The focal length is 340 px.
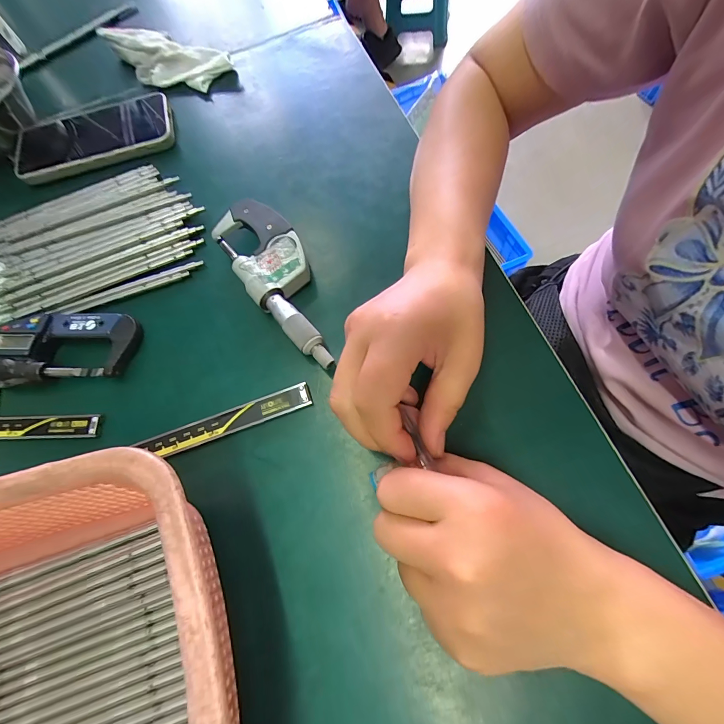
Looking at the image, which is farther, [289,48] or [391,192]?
[289,48]

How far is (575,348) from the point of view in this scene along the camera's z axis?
1.063ft

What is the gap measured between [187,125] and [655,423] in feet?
1.67

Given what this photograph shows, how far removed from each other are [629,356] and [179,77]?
1.663 ft

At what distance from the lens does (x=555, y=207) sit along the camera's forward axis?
897mm

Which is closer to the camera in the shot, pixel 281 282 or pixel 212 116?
pixel 281 282

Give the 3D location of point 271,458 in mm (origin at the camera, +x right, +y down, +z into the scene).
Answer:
(-61, 64, 230)

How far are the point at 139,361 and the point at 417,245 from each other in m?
0.22

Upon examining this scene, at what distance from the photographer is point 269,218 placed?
272 mm

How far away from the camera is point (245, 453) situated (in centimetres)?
23.1

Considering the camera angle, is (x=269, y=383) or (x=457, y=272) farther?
(x=269, y=383)

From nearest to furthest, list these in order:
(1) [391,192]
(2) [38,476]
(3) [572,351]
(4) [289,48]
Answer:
(2) [38,476], (1) [391,192], (3) [572,351], (4) [289,48]

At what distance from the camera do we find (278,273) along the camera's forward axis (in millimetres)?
255

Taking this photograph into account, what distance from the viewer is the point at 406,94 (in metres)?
1.01

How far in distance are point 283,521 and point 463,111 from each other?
1.029 ft

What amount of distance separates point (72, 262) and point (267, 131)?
0.734 feet

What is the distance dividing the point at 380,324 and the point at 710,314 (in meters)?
0.19

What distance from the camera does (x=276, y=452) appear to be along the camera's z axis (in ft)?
0.76

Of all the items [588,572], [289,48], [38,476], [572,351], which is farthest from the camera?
[289,48]

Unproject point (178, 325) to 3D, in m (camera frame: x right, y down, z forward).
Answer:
(-0.144, -0.029, 0.270)

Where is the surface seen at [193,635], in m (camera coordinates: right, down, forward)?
(-0.066, 0.107, 0.134)

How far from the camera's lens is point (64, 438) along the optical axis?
0.798ft

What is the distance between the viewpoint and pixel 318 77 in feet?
1.19
